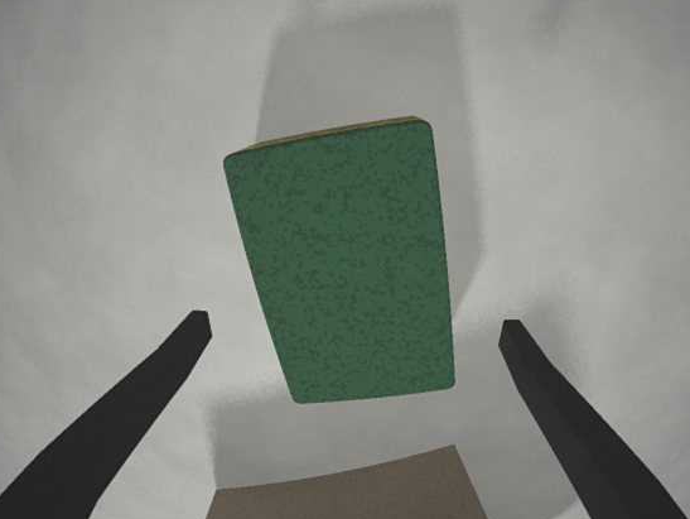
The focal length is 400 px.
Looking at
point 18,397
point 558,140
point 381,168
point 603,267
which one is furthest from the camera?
point 18,397

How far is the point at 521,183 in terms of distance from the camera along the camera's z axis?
0.159m

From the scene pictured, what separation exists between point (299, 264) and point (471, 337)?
100 millimetres

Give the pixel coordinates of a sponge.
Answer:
[350,258]

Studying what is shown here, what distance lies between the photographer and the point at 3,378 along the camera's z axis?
0.251 m

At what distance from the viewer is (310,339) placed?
6.04 inches

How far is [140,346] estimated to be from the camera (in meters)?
0.212

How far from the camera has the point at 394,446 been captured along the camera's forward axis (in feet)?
0.739

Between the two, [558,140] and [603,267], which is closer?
[558,140]

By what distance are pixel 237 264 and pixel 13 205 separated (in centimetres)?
15.7

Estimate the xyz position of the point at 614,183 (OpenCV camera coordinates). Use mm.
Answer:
(125, -35, 153)

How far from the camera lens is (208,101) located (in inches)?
6.14

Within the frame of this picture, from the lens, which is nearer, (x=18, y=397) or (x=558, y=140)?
(x=558, y=140)

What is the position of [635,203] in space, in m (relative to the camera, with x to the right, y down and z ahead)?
(0.140, -0.026, 0.156)

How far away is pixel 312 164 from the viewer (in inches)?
5.00

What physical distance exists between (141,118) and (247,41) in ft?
0.200

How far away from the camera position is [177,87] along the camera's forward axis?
0.154 meters

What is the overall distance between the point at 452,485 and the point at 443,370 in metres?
0.093
